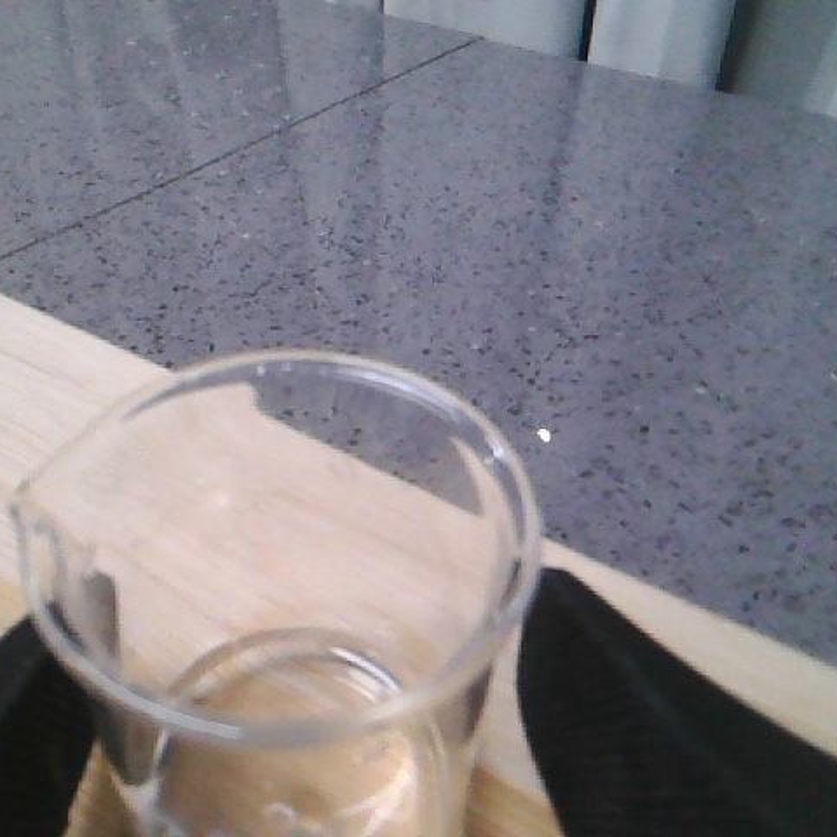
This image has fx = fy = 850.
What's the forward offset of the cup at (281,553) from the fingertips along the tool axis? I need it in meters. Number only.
0.036
